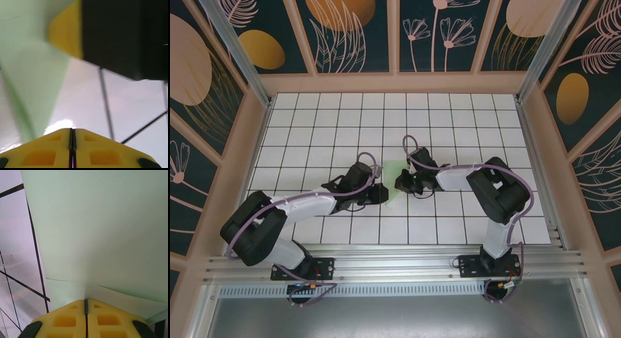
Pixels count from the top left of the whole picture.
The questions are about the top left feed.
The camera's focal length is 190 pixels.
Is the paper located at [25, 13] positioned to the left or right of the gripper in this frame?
I'm going with left.
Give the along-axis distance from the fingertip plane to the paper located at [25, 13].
7 centimetres more.
